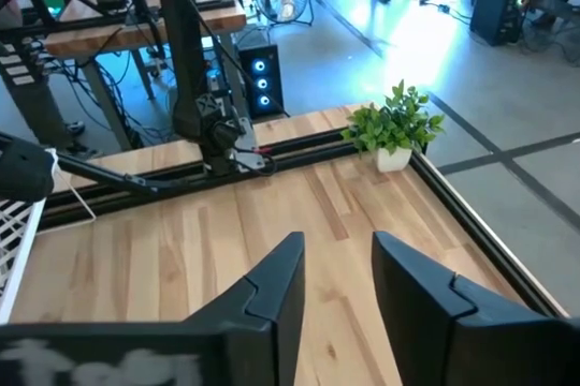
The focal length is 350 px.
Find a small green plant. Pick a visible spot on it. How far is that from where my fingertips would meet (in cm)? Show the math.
Where the fingertips would meet: pixel (346, 249), depth ~ 10.9 cm
Small green plant: pixel (390, 128), depth ~ 59.6 cm
Forward = object depth - fingertip depth = 59.6 - 10.9 = 48.7 cm
Right of the fingertips ~ 12.1 cm
Down from the fingertips ~ -12.4 cm
Total distance = sqrt(forward**2 + right**2 + down**2) = sqrt(48.7**2 + 12.1**2 + (-12.4)**2) = 51.7 cm
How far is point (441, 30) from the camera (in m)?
3.450
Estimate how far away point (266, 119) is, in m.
2.369
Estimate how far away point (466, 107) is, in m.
2.420
